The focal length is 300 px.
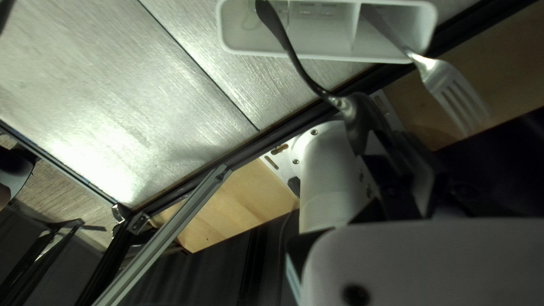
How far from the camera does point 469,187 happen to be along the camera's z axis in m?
0.118

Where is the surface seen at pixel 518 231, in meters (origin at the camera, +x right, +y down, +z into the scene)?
(0.065, 0.021, 0.079)

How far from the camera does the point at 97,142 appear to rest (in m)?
0.452

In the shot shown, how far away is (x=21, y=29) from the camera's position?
0.351 m

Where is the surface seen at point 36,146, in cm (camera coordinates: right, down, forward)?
(-35.9, -0.8, 47.1)

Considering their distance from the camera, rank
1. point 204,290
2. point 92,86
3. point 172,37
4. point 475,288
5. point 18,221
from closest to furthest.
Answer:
point 475,288 < point 172,37 < point 92,86 < point 204,290 < point 18,221

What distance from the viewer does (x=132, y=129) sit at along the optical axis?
0.428m

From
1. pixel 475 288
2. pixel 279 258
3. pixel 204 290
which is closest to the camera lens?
pixel 475 288

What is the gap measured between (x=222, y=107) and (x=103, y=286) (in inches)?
12.60

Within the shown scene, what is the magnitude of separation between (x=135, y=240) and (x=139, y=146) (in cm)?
17.6

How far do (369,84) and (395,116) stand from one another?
0.219 ft

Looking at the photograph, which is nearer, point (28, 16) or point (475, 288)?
point (475, 288)

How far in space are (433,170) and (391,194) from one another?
2.2cm

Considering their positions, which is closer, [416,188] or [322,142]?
[416,188]

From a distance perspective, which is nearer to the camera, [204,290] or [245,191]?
[245,191]

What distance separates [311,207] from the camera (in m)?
0.304

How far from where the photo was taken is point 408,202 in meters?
0.110

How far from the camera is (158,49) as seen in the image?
0.348 meters

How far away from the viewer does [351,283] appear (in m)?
0.071

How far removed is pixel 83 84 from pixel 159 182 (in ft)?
0.589

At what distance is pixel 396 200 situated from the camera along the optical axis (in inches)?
4.38

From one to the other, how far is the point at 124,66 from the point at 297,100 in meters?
0.211

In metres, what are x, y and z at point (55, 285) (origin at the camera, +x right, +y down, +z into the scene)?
(-1.355, 0.849, 1.937)
